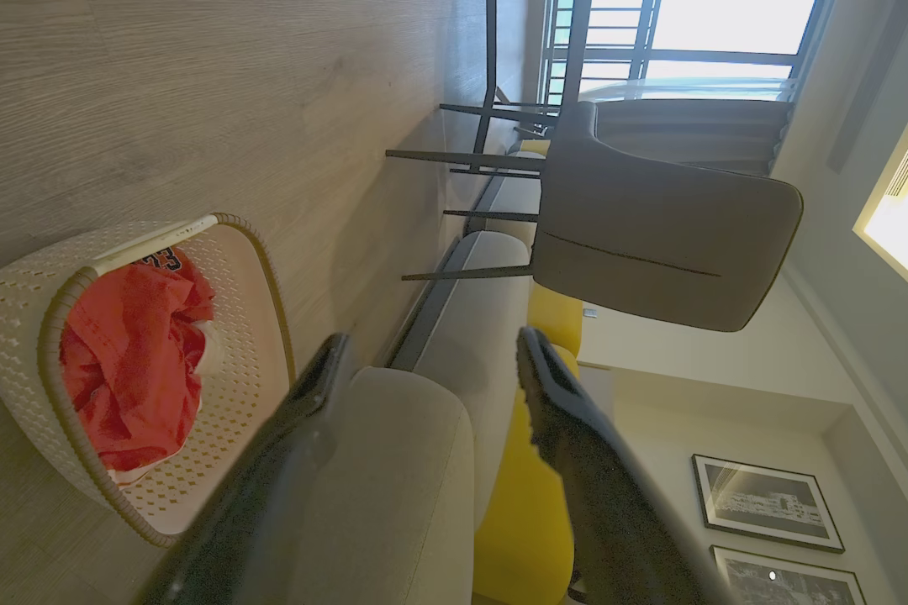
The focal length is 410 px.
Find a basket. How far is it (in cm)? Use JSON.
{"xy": [27, 297], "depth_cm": 26.6}
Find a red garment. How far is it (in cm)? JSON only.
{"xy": [131, 354], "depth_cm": 38.2}
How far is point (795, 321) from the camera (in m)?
2.94
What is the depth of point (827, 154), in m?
3.02
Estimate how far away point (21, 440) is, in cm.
36.6
